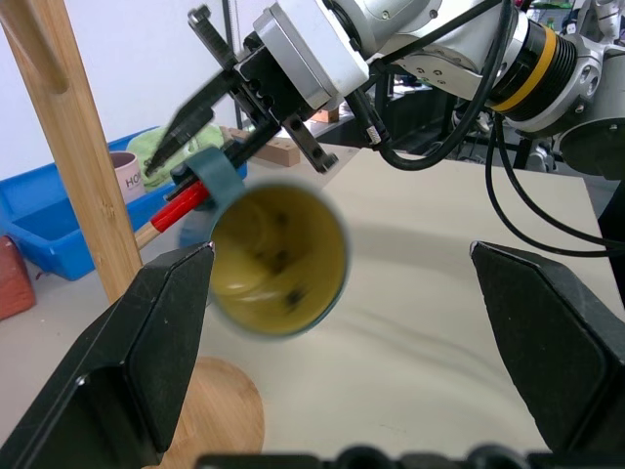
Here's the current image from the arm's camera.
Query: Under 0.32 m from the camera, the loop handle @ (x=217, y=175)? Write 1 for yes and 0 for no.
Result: 1
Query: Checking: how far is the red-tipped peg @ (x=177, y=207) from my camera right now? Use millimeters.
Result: It's roughly 198 mm from the lens.
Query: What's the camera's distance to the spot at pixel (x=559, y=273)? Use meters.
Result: The depth is 0.076 m.
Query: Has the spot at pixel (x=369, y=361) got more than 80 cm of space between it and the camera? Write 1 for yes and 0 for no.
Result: 0
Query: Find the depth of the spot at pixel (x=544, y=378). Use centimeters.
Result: I'd say 7.2 cm.
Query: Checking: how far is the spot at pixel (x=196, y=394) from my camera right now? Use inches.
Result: Maybe 12.4 in.
